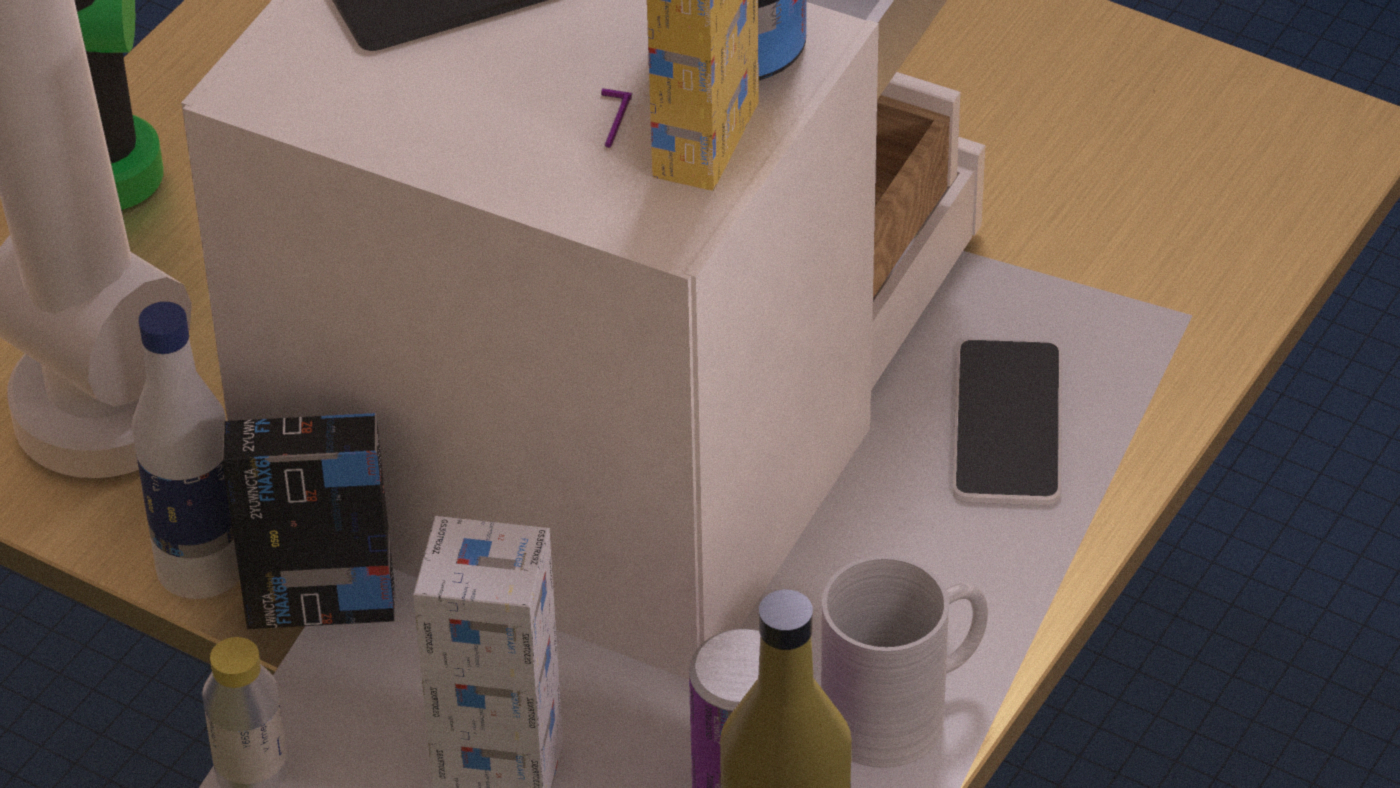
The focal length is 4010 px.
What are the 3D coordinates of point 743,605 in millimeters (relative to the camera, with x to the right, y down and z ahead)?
(28, 138, 2618)

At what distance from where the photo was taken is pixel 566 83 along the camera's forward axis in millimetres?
2456

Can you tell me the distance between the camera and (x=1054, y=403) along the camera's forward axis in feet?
9.03

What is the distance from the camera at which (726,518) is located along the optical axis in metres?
2.53

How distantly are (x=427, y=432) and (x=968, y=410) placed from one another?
0.41 metres

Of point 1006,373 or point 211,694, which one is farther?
point 1006,373

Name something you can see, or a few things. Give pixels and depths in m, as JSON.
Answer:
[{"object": "box", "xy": [309, 520], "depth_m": 2.559}, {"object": "bottle", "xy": [244, 718], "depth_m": 2.477}]

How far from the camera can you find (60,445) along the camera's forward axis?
2707 mm

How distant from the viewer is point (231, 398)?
2624 mm

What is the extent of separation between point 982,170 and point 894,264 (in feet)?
0.49

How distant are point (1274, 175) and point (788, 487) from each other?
1.696 ft

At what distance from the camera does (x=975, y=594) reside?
2524 millimetres

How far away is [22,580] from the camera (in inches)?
136.75

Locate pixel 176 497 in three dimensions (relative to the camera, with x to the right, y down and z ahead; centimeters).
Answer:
(-33.7, 6.7, 258.1)

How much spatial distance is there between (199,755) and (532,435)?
0.93m

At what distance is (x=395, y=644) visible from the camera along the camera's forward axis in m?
2.62

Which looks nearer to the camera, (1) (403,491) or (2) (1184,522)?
(1) (403,491)
